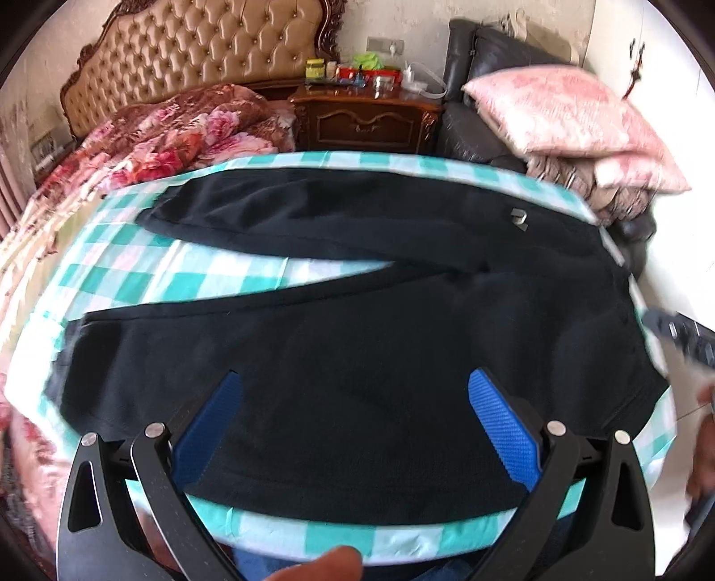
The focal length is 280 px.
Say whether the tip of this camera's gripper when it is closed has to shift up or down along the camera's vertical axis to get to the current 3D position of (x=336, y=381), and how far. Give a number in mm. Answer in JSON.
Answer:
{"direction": "down", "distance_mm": 43}

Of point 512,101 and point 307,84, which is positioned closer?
point 512,101

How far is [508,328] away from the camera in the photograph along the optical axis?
257mm

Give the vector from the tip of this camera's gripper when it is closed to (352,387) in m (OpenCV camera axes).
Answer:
(-0.003, 0.048, 0.104)

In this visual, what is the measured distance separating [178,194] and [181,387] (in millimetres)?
386

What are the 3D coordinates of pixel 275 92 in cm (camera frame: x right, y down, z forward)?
(-40.6, -101.2, 107.2)

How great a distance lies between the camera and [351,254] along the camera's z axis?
314 millimetres

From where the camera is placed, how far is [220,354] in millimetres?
250

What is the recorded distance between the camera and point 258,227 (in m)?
0.341

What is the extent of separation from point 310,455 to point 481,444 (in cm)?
14.9

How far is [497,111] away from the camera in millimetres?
610

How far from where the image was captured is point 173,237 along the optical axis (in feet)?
1.168

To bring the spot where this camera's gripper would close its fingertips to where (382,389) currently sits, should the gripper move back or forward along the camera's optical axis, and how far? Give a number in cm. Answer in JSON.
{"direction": "forward", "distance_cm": 10.4}

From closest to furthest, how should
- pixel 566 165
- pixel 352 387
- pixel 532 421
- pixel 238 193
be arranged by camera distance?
pixel 532 421 → pixel 352 387 → pixel 238 193 → pixel 566 165

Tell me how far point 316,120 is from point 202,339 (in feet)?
3.143

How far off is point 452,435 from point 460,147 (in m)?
0.706

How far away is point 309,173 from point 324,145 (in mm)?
676

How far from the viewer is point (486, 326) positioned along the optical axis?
26.1cm

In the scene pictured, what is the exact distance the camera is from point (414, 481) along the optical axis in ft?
0.602

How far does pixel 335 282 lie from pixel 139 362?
0.249 meters

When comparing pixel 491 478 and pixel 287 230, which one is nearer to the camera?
pixel 491 478

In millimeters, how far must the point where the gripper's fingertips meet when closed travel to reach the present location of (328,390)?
117

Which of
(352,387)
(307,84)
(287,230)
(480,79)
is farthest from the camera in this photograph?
(307,84)

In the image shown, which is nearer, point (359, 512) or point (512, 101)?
point (359, 512)

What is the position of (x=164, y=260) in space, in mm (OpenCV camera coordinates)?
(-288, -51, 340)

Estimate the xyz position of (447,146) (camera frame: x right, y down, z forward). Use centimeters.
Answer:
(29.7, -48.0, 77.3)

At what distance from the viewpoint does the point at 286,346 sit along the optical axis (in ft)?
0.842
